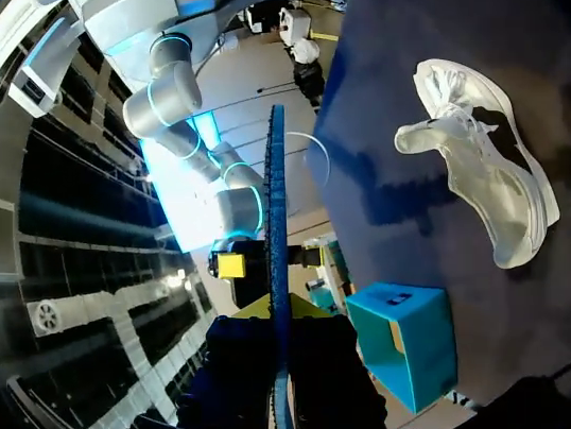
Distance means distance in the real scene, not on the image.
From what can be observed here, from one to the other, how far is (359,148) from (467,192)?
1.404 feet

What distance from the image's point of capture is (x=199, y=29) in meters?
0.448

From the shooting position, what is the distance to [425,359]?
338 millimetres

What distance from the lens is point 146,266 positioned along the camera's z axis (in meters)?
4.492

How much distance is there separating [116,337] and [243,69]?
4945 mm

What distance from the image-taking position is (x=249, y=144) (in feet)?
7.498

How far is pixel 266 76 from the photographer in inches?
91.17

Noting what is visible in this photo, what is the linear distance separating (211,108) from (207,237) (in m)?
1.473

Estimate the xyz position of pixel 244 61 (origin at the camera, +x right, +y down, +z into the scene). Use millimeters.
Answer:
(-509, -1908, 2293)

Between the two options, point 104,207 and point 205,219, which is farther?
point 104,207

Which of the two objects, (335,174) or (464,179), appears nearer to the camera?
(464,179)

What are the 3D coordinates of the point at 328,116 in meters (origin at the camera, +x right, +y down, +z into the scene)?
(0.146, -0.331, 0.699)

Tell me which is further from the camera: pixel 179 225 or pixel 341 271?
pixel 341 271

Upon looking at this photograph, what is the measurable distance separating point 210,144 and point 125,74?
3.804ft

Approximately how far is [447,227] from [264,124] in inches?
89.43

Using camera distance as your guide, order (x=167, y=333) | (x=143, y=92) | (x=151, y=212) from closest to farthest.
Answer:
1. (x=143, y=92)
2. (x=167, y=333)
3. (x=151, y=212)

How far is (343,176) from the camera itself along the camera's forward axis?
2.509ft

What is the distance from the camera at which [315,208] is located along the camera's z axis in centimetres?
235.9

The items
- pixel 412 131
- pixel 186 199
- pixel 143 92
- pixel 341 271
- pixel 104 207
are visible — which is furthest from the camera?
pixel 104 207

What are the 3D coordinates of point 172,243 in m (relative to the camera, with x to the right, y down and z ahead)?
(-3.126, 0.825, 5.636)

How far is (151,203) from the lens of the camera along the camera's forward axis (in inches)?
206.79

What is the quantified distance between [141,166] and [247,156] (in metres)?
4.584

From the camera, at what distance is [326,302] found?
5.894 ft
